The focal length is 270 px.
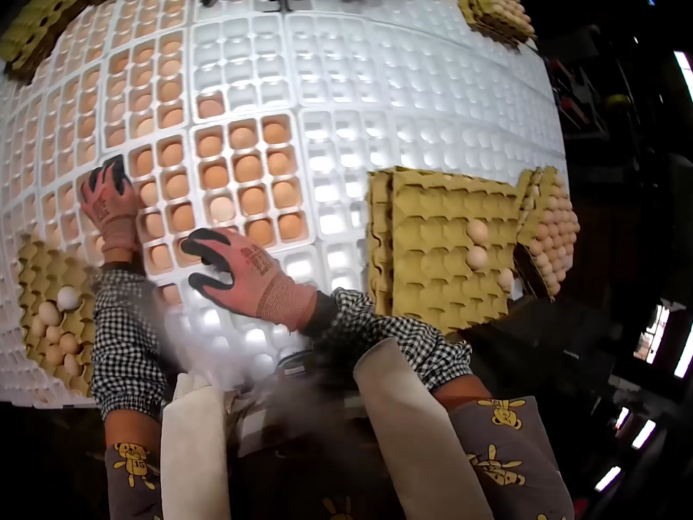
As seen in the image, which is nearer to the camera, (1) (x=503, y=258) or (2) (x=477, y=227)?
(2) (x=477, y=227)

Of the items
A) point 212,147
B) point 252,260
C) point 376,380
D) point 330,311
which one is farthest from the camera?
point 212,147

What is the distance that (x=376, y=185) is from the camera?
1.367 ft

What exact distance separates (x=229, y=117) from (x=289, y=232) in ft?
0.763

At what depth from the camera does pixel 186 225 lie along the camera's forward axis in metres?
0.379

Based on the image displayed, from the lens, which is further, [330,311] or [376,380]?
[330,311]

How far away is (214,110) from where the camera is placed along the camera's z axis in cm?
35.4

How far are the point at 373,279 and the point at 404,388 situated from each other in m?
0.292

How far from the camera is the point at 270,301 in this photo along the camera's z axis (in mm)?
273

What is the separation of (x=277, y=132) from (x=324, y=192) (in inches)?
5.76

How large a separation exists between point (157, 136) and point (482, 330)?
218.3 centimetres

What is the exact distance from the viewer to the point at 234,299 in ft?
0.882

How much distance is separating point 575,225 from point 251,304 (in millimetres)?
887

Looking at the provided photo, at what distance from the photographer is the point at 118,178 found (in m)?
0.283

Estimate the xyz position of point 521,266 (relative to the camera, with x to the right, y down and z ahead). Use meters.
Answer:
(0.479, 0.017, 0.611)

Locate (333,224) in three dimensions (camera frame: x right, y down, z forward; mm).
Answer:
(-25, -67, 507)

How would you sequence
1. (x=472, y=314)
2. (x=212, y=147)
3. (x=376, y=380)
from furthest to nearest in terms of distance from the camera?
(x=472, y=314) > (x=212, y=147) > (x=376, y=380)

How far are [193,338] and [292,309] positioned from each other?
0.868 feet

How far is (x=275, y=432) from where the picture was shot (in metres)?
0.190

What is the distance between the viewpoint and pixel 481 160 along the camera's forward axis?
1.888 feet

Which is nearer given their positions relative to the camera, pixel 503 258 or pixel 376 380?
pixel 376 380

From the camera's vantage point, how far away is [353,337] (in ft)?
0.964

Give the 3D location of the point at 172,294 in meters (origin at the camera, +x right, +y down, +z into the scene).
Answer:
(-0.293, 0.058, 0.378)
